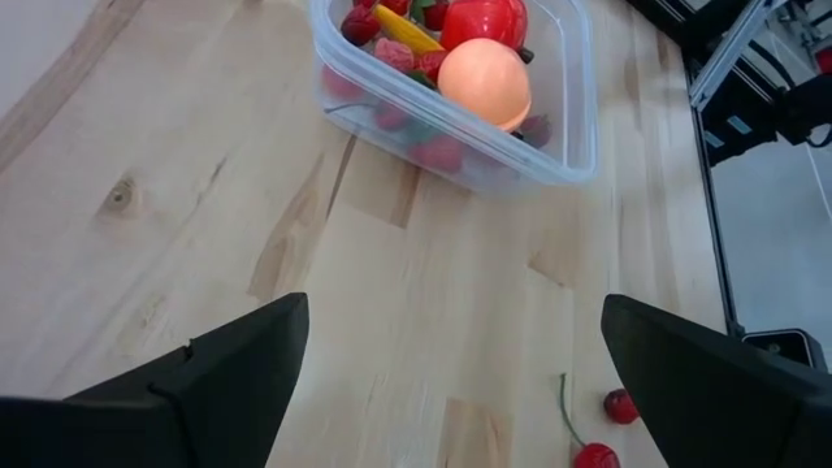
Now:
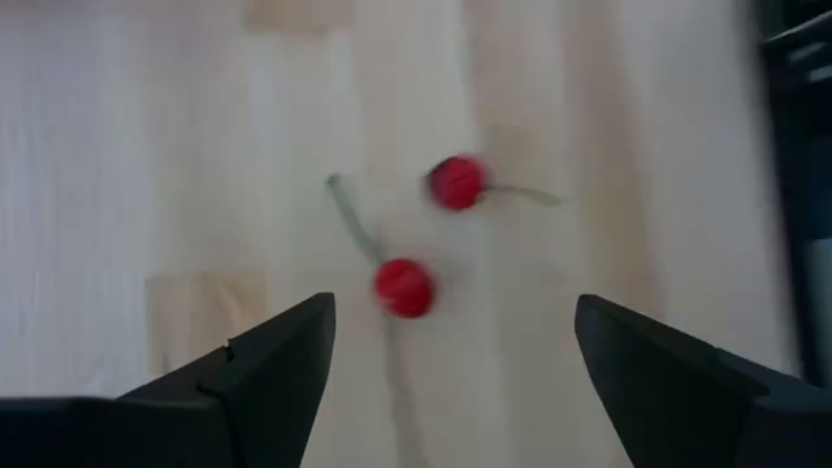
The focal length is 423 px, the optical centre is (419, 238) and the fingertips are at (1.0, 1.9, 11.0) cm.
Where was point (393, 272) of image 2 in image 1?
[598, 453]
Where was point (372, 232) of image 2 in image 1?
[569, 416]
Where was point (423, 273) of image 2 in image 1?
[618, 463]
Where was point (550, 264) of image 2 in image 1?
out of view
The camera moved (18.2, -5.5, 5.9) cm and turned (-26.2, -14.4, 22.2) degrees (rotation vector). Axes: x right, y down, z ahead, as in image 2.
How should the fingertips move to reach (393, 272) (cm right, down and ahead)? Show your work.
In image 1: (598, 453)
Lens distortion: small
Corrected for the turn = (598, 453) rotated by (26.2, 14.4, -22.2) degrees = (757, 155)
Shift in x = 757 − 393 = 364 px
Pixels from centre = 757 − 419 = 338 px
Depth = (focal length × move right − pixels from centre × move ahead) / shift = (423 × 18.2 − 338 × 5.9) / 364 = (7698.6 − 1994.2) / 364 = 5704.4 / 364 = 15.7 cm
Right of the camera = (x − centre x) × depth / focal length = (393 − 419) × 15.7 / 423 = -1.0 cm
Down from the camera = (y − centre y) × depth / focal length = (272 − 238) × 15.7 / 423 = 1.3 cm
Offset = (right, down, depth) − fingertips = (-1.0, 1.3, 15.7) − (1.0, 1.9, 11.0) = (-2.0, -0.6, 4.7) cm
Between the fingers? no
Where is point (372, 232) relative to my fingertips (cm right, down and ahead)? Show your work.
In image 1: (569, 416)
Lens distortion: small
Corrected for the turn = (569, 416) rotated by (26.2, 14.4, -22.2) degrees = (716, 130)
Shift in x = 716 − 372 = 344 px
Pixels from centre = 716 − 419 = 297 px
Depth = (focal length × move right − pixels from centre × move ahead) / shift = (423 × 18.2 − 297 × 5.9) / 344 = (7698.6 − 1752.3) / 344 = 5946.3 / 344 = 17.3 cm
Right of the camera = (x − centre x) × depth / focal length = (372 − 419) × 17.3 / 423 = -1.9 cm
Down from the camera = (y − centre y) × depth / focal length = (232 − 238) × 17.3 / 423 = -0.2 cm
Offset = (right, down, depth) − fingertips = (-1.9, -0.2, 17.3) − (1.0, 1.9, 11.0) = (-2.9, -2.1, 6.3) cm
Between the fingers? no
